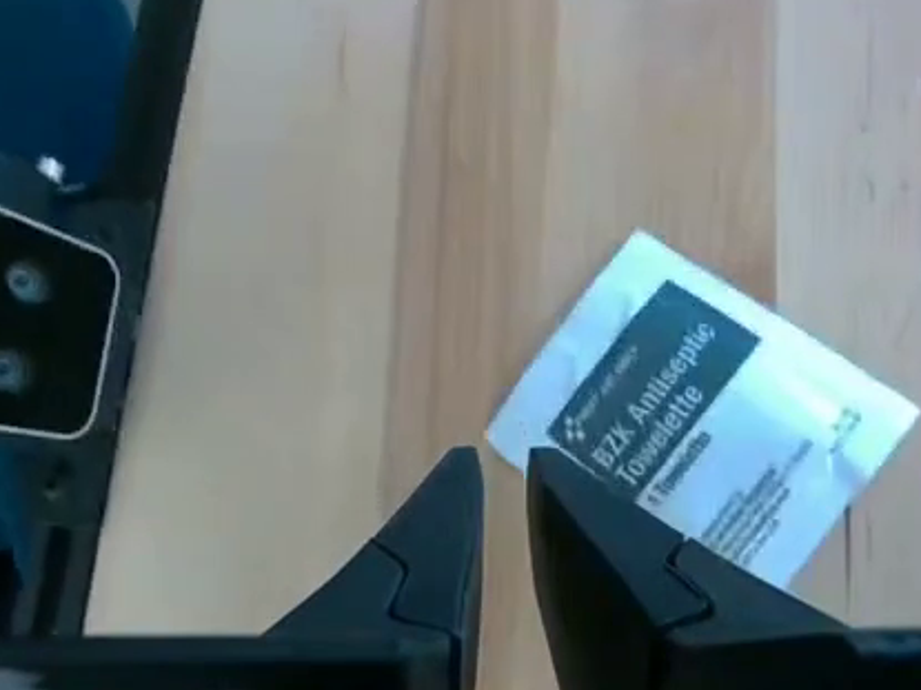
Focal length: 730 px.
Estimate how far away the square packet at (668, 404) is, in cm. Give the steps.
Real size ~ 5.7 cm
Edges: (556, 333), (841, 514)
Size in the image = sqrt((841 - 556)**2 + (514 - 333)**2) = 338 px
Distance from the camera = focal length * real size / size in the image = 730 * 5.7 / 338 = 12.3 cm
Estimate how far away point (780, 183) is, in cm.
13.4
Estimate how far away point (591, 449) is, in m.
0.132
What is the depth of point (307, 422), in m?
0.153
